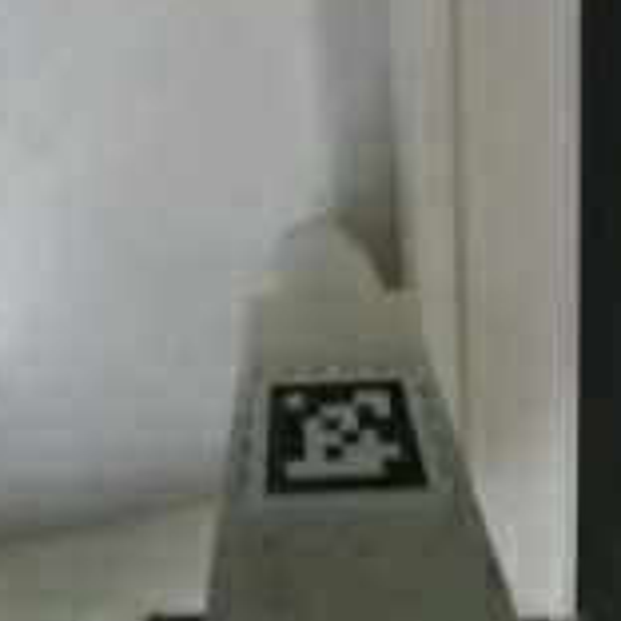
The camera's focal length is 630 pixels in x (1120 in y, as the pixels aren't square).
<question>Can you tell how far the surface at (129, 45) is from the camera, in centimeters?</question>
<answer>approximately 13.5 cm</answer>
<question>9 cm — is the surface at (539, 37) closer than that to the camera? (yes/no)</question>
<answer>no</answer>
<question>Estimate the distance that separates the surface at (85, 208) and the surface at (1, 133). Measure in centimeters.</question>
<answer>approximately 1.9 cm</answer>
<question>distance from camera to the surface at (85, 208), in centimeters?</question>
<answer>approximately 14.0 cm</answer>
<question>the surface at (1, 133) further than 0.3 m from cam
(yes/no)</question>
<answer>no</answer>
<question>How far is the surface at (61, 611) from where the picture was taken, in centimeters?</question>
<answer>approximately 13.6 cm</answer>
